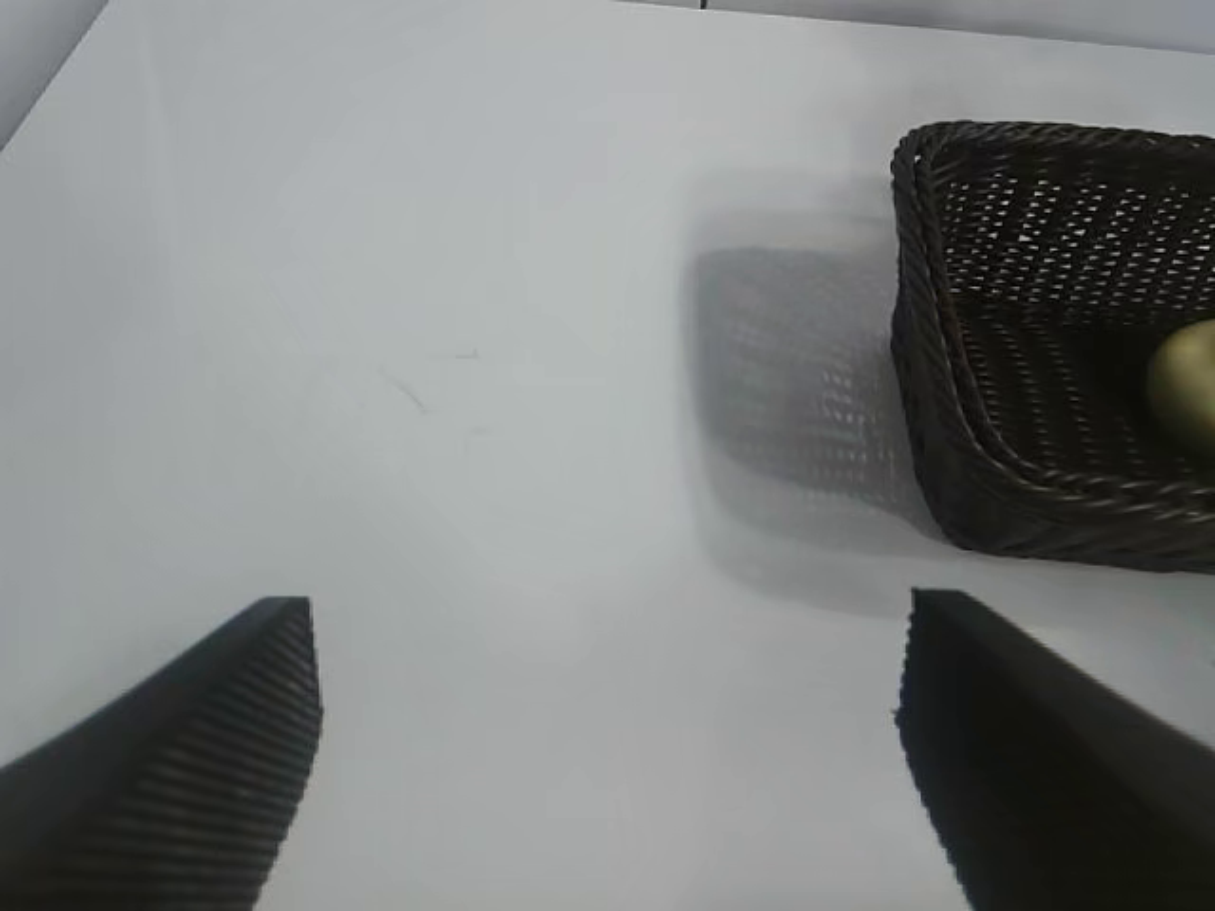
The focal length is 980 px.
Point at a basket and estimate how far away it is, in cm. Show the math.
Location: (1056, 241)
Opposite edges: (1053, 126), (1053, 557)
Span in pixels = 557 − 126 = 431 px
True span ≈ 18.6 cm
Distance = focal length × true span / span in pixels = 980 × 18.6 / 431 = 42.3 cm
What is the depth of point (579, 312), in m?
0.48
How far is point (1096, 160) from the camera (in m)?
0.43
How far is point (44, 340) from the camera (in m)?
0.44
